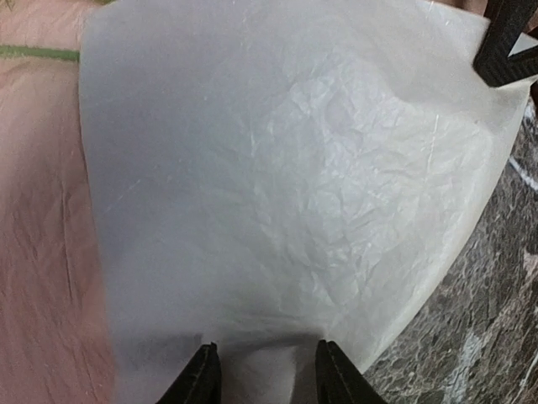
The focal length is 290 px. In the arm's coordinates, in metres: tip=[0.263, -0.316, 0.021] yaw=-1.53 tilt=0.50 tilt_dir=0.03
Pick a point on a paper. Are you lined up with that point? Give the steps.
Paper: pixel (298, 157)
Where the gripper would land: (268, 355)
Error right in the image ≈ 0.012 m
Error up in the image ≈ 0.071 m
Image right, in the arm's axes = (cos(yaw), sin(yaw)) = (cos(-1.53), sin(-1.53)) = (0.041, -0.999)
Image up, in the arm's axes = (-sin(yaw), cos(yaw)) = (0.999, 0.041)
Move = error right * image right + error up * image up = 0.012 * (0.041, -0.999) + 0.071 * (0.999, 0.041) = (0.071, -0.009) m
Target = tip + move = (0.263, -0.316) + (0.071, -0.009) = (0.334, -0.325) m
Length of the move = sqrt(0.071^2 + (-0.009)^2) = 0.072 m
Lined up (within 0.02 m)? 0.072 >= 0.02, so no
